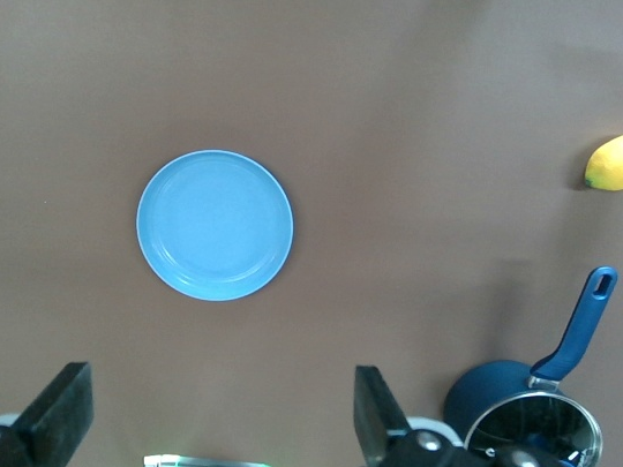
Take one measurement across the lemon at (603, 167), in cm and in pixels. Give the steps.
True span ≈ 5.5 cm
Edges: (603, 144), (603, 189)
Span in the image = 189 − 144 = 45 px
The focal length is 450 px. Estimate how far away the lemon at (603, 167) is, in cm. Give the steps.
Depth = focal length × true span / span in the image = 450 × 5.5 / 45 = 55.0 cm
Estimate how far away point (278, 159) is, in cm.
56.8
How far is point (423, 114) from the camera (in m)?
0.550
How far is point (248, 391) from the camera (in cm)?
64.5
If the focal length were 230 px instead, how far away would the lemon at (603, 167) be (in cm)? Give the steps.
Depth = focal length × true span / span in the image = 230 × 5.5 / 45 = 28.1 cm
